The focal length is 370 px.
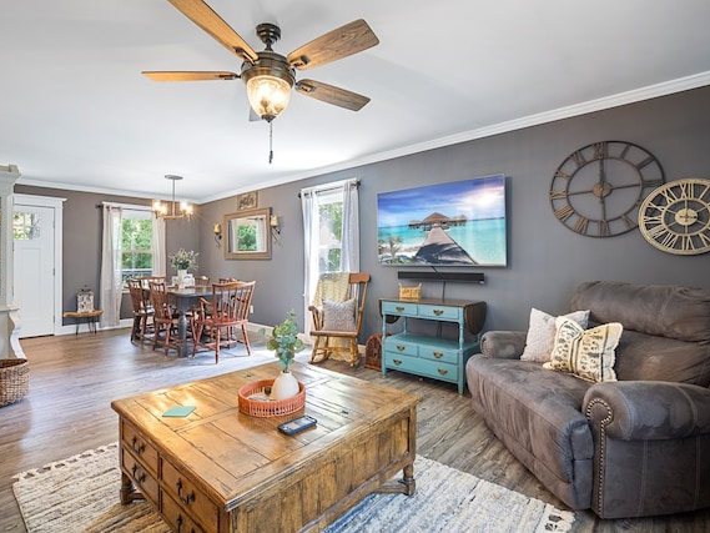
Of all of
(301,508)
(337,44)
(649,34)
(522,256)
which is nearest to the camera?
(301,508)

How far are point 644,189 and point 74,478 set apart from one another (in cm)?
424

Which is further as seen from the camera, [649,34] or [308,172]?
[308,172]

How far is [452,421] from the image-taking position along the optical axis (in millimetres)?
2788

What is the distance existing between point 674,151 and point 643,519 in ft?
8.09

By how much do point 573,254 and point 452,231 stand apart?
1106mm

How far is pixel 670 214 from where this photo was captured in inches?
106

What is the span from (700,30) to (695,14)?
0.70ft

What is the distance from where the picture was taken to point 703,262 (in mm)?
2596

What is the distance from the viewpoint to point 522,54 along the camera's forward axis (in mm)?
2302

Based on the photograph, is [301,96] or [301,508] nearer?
[301,508]

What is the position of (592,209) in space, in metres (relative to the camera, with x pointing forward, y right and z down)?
(3.04, 1.96, -0.47)

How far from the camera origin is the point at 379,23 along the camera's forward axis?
6.51 feet

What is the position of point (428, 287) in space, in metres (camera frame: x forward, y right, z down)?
(4.06, 0.81, 0.23)

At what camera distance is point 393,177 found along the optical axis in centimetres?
436

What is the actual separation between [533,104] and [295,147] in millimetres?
2417

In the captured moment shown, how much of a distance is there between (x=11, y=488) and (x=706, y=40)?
4.68m

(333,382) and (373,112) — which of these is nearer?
(333,382)

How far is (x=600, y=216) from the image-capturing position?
3.00m

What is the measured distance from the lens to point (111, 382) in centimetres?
366

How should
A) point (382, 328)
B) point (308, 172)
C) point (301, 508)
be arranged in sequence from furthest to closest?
point (308, 172) → point (382, 328) → point (301, 508)

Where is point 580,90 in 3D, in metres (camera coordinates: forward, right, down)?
(2.80, 1.72, -1.34)

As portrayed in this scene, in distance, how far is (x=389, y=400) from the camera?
1.87 metres
